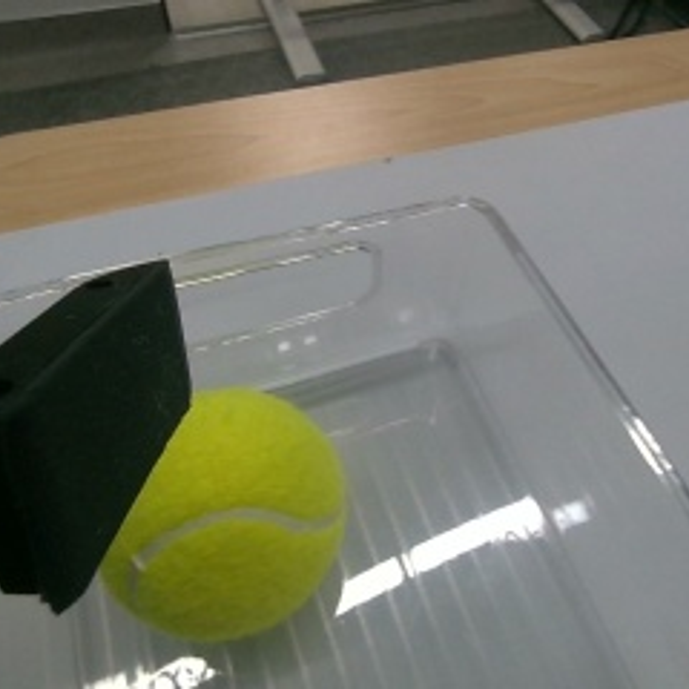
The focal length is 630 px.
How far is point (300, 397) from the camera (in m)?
0.234
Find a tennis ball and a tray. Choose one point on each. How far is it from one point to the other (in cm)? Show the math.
Tennis ball: at (225, 549), depth: about 14.1 cm
Tray: at (538, 569), depth: about 20.6 cm
Offset across the image: about 8.7 cm
Depth offset = 20.6 - 14.1 = 6.5 cm
Distance = sqrt(offset across the image^2 + depth offset^2) = sqrt(8.7^2 + 6.5^2) = 10.9 cm
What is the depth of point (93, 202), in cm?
31.6
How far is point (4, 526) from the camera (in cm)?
6.3
